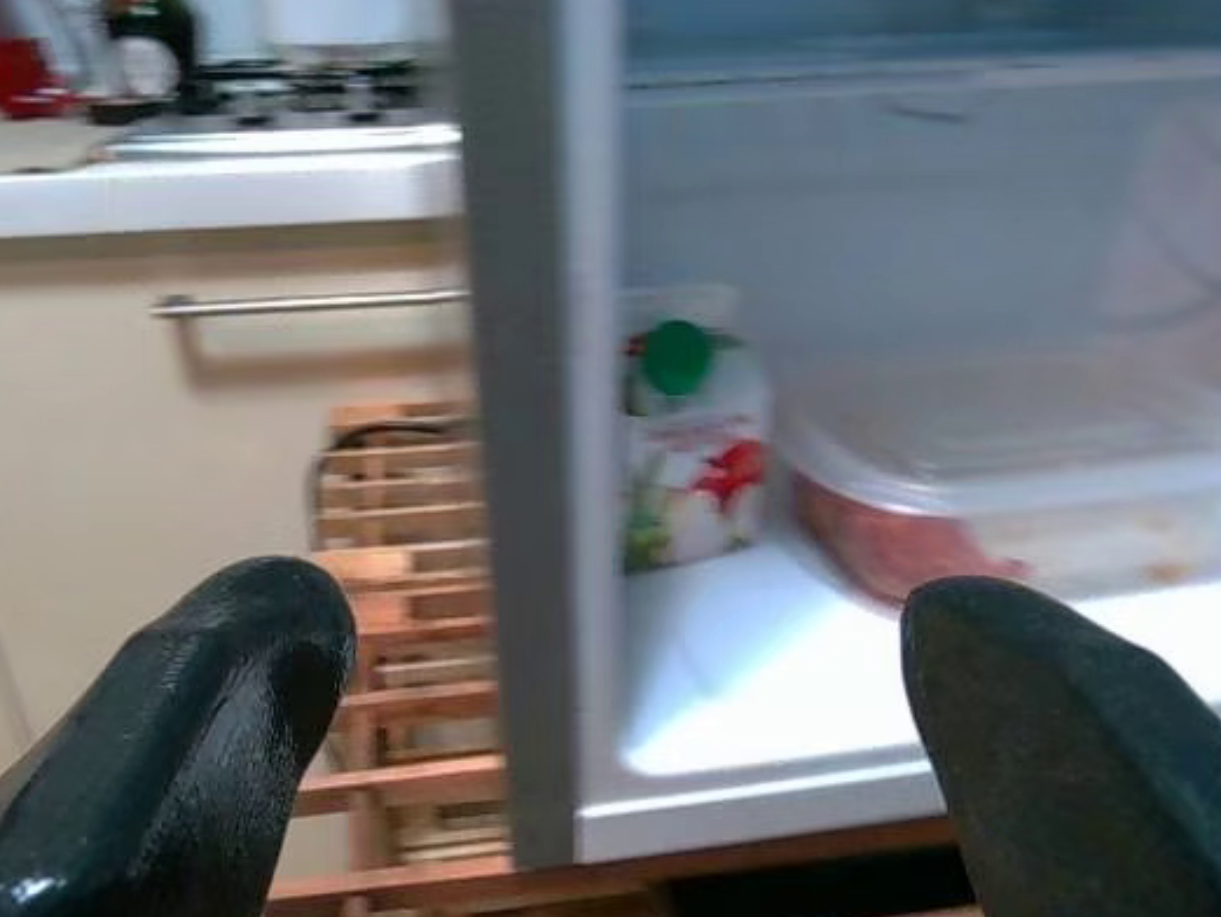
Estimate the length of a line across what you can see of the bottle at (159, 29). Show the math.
Actual span ≈ 8.0 cm
Edges: (108, 29), (195, 29)
Span in the image = 195 - 108 = 87 px
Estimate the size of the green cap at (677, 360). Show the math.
Actual span ≈ 2.8 cm
Edges: (677, 321), (677, 396)
Span in the image = 396 - 321 = 75 px
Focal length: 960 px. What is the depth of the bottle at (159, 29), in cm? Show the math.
Depth = focal length × actual span / span in the image = 960 × 8.0 / 87 = 88.3 cm
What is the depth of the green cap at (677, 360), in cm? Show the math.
Depth = focal length × actual span / span in the image = 960 × 2.8 / 75 = 35.8 cm
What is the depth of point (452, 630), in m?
0.426
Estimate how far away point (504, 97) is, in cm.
19.1
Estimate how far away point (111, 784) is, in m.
0.061
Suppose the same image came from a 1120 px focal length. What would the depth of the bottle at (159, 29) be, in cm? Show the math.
Depth = focal length × actual span / span in the image = 1120 × 8.0 / 87 = 103.0 cm
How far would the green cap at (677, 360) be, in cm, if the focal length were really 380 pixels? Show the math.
Depth = focal length × actual span / span in the image = 380 × 2.8 / 75 = 14.2 cm
